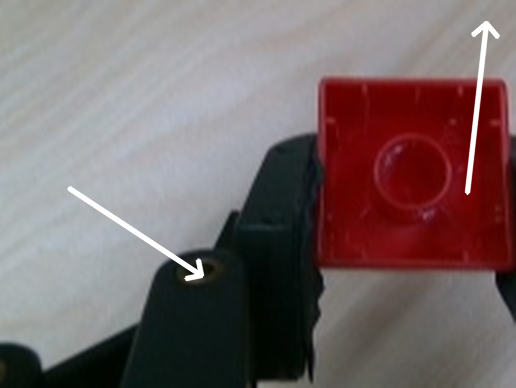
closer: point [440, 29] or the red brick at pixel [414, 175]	the red brick at pixel [414, 175]
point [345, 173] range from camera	10.1 cm
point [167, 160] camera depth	16.0 cm
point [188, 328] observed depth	6.6 cm
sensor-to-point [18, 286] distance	16.0 cm
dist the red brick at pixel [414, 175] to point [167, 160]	8.3 cm
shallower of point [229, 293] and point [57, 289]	point [229, 293]
